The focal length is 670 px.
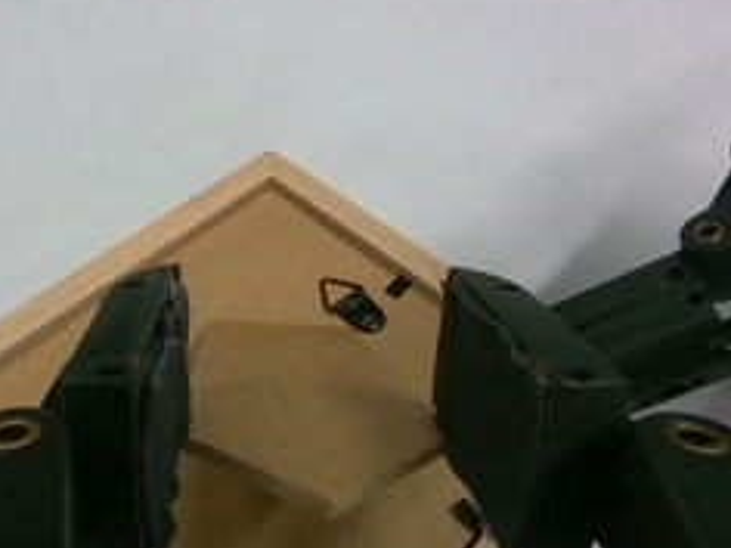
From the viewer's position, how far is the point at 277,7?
31.8 centimetres

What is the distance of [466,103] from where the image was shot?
28.6 centimetres

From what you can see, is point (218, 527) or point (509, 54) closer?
point (218, 527)

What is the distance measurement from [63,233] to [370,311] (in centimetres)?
10.8

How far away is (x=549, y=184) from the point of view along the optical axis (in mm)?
259

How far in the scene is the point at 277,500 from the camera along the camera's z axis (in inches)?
5.39

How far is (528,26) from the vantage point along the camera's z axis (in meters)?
0.33

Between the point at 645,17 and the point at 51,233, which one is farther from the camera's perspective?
the point at 645,17

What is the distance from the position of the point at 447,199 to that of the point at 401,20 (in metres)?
0.12

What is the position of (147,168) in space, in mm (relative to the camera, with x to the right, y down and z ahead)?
(-79, -38, 235)

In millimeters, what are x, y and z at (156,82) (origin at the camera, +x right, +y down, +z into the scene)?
(-86, -79, 269)

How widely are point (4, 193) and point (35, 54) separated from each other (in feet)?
0.29

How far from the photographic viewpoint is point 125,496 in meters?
0.07

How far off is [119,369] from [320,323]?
10.2cm

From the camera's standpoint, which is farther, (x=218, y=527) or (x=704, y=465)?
(x=218, y=527)

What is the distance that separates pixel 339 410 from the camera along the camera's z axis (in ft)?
0.33

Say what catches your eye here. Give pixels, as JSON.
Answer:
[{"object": "black hanger hook", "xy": [351, 301]}]

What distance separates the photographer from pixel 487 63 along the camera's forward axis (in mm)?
308
